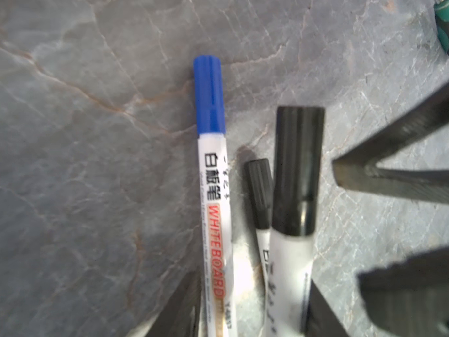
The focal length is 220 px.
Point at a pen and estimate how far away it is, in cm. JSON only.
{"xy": [217, 272], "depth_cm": 10.0}
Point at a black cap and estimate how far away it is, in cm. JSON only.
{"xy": [256, 167], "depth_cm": 11.2}
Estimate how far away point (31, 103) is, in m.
0.083
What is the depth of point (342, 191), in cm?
15.8
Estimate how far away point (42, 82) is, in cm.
8.5
